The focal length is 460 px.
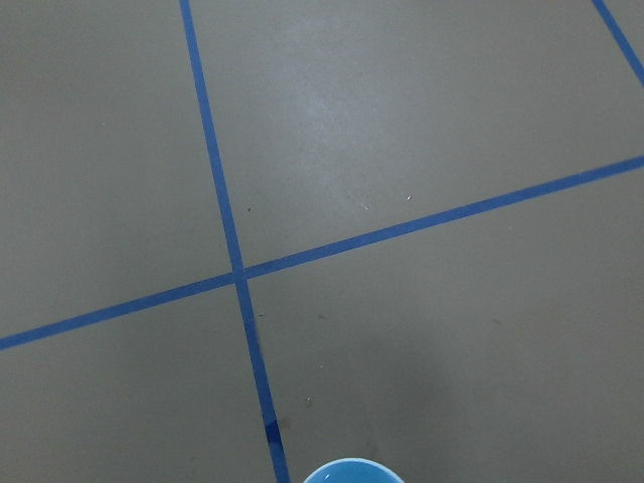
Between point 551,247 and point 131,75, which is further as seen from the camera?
point 131,75

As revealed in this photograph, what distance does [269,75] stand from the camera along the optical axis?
0.458 m

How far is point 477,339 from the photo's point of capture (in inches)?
14.33

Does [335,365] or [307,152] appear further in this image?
[307,152]

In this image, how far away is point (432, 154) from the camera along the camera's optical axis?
417mm

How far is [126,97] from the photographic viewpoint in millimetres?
463

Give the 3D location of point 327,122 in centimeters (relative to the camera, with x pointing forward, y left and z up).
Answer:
(43.6, -0.5, 11.0)

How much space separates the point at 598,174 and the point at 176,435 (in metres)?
0.410

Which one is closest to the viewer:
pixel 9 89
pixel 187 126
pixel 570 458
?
pixel 570 458

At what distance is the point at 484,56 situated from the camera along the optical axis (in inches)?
17.51

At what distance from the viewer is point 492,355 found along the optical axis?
1.179ft

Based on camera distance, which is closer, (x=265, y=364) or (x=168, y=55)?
(x=265, y=364)

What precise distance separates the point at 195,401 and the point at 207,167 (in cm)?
20.6

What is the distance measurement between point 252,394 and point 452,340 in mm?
163

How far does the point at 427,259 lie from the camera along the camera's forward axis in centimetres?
38.8

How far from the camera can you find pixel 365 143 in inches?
16.77

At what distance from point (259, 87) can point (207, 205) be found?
13.1 cm

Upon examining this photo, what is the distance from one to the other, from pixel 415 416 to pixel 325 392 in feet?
0.228

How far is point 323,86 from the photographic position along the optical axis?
449mm

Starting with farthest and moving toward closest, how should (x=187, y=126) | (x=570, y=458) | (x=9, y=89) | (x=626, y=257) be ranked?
(x=9, y=89) → (x=187, y=126) → (x=626, y=257) → (x=570, y=458)

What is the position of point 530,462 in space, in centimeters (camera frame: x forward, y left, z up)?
(33.4, -15.0, -16.1)

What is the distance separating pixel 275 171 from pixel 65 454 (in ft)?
0.936

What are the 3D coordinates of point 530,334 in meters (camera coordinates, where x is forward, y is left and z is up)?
(0.362, -0.163, -0.074)
